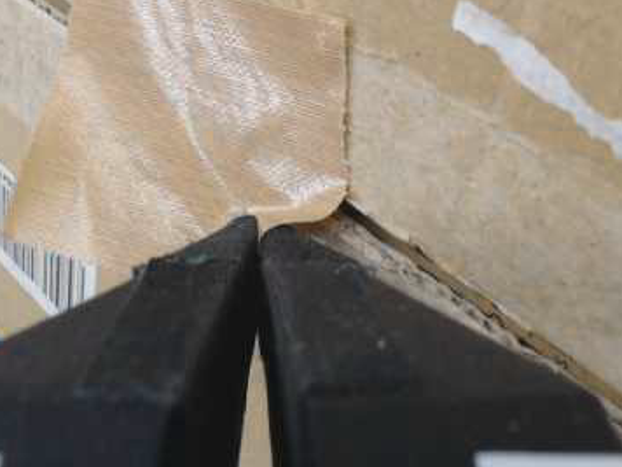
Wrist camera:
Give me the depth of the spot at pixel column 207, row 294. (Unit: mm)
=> I'd say 108 mm.
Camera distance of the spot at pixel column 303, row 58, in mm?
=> About 147 mm.
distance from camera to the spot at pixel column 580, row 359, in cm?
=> Estimated at 12.8 cm.
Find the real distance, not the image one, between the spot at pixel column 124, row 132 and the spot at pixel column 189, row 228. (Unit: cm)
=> About 2.0 cm, straight-line.
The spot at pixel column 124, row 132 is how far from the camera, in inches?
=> It's roughly 7.3 in from the lens.
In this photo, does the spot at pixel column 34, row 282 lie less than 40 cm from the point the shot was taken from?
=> yep
